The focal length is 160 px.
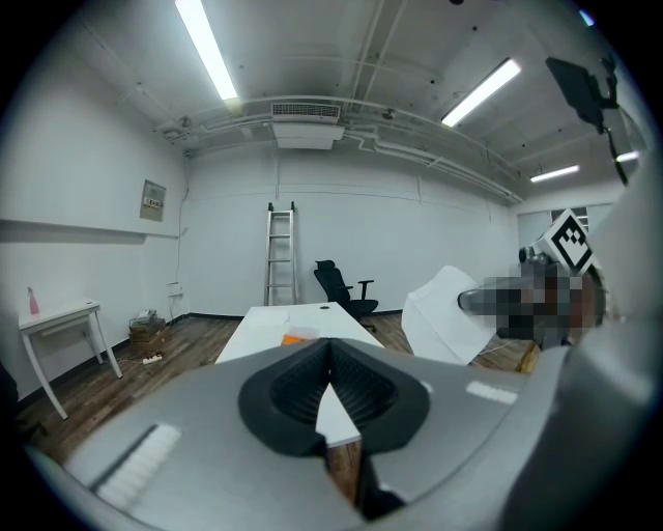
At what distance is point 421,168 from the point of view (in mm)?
2316

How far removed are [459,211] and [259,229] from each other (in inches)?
145.02

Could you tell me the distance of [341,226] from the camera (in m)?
2.24

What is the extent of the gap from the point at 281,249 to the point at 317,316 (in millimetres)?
1575

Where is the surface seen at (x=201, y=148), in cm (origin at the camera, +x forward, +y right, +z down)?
(173.4, -198.4, -190.9)

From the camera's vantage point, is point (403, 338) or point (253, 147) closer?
point (403, 338)

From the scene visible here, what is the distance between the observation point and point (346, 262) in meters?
2.28

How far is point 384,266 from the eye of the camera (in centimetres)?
234.1

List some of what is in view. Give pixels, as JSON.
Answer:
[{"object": "orange box", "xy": [288, 340]}]

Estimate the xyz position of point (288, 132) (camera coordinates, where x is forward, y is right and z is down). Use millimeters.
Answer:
(1570, -458, -1705)

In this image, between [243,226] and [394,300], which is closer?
[243,226]

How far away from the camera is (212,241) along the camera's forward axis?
2.02 m

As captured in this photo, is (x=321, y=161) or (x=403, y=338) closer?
(x=403, y=338)

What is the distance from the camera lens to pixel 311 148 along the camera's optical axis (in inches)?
83.08

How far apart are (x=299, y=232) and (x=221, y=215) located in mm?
1237

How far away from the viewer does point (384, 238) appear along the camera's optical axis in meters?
2.31

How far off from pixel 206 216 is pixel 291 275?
5.362ft

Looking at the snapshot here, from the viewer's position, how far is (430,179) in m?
2.35
